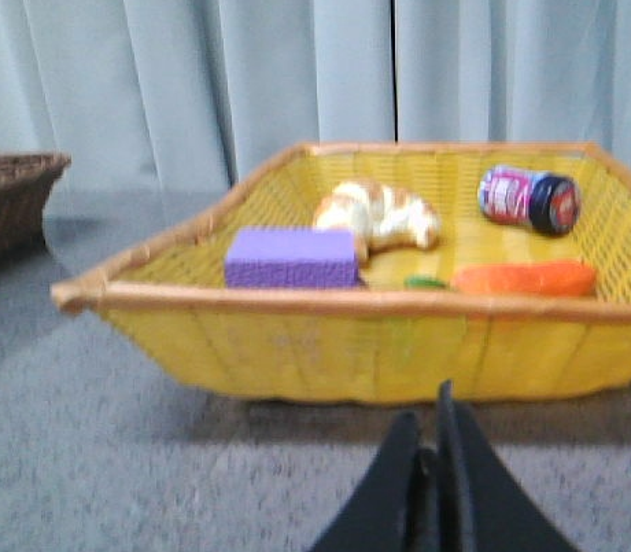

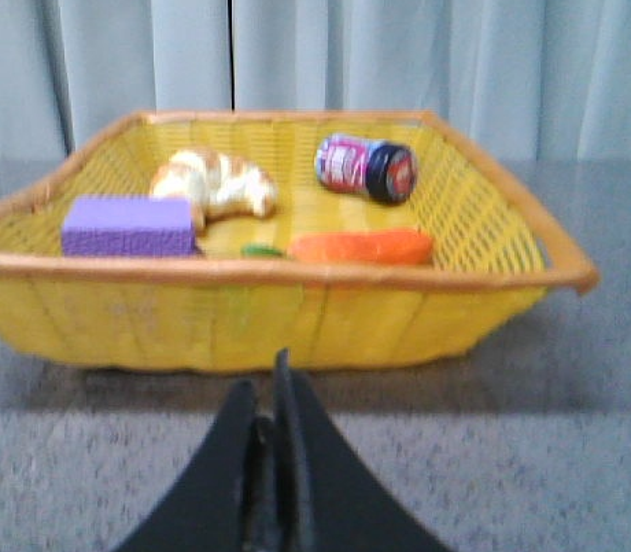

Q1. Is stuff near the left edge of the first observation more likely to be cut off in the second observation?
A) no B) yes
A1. B) yes

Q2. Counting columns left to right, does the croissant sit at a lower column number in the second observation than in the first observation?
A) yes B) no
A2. A) yes

